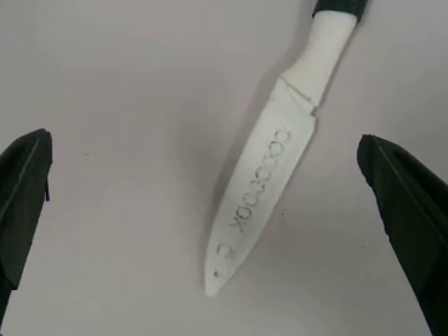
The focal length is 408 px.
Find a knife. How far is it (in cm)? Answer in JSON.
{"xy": [279, 162], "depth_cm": 22.6}
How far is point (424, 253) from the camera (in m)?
0.090
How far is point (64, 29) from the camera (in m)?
0.254
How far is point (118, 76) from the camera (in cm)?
24.6
